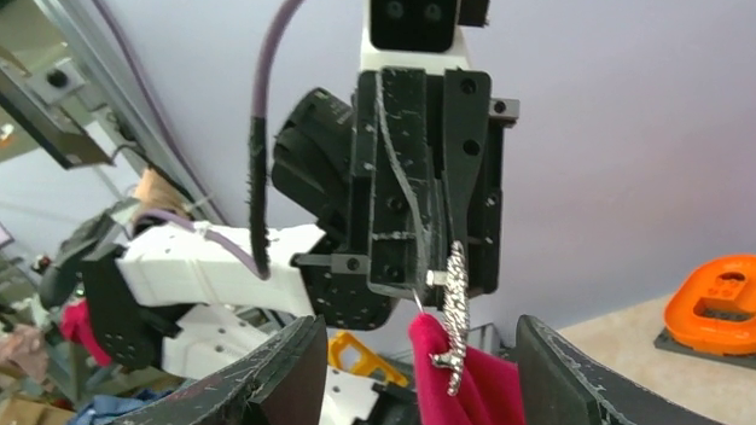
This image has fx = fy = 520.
**How big is the sideways gap from the hand to the silvery elongated metal pin, and which way (millimetres)?**
Right by 9 millimetres.

**Based on this wrist cam shot, is the garment at (472, 421) left of where the TCP is now?**
No.

